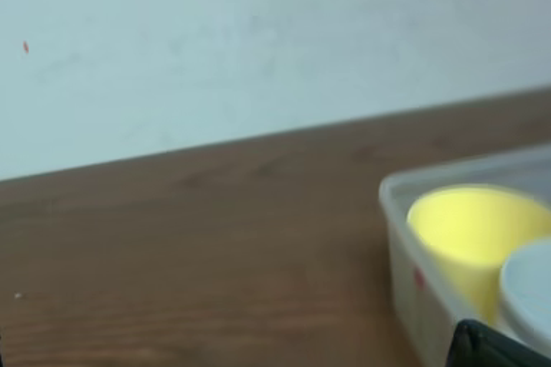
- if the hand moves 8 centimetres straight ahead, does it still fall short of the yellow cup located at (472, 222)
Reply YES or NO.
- YES
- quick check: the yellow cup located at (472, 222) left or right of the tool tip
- right
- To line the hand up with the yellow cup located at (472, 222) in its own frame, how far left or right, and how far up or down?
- right 15.8 centimetres, down 7.5 centimetres
